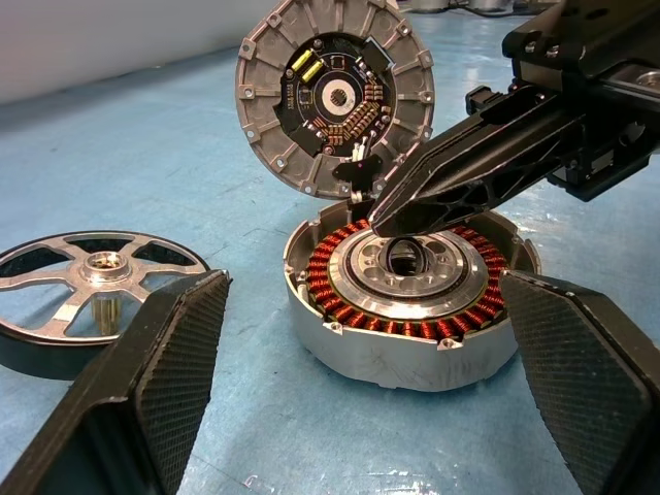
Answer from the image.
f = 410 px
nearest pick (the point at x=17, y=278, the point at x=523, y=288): point at x=523, y=288
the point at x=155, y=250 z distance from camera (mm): 192
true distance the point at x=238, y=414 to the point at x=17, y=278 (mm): 96
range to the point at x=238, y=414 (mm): 136
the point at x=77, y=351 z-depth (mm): 127
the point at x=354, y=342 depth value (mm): 124
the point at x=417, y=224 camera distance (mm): 140
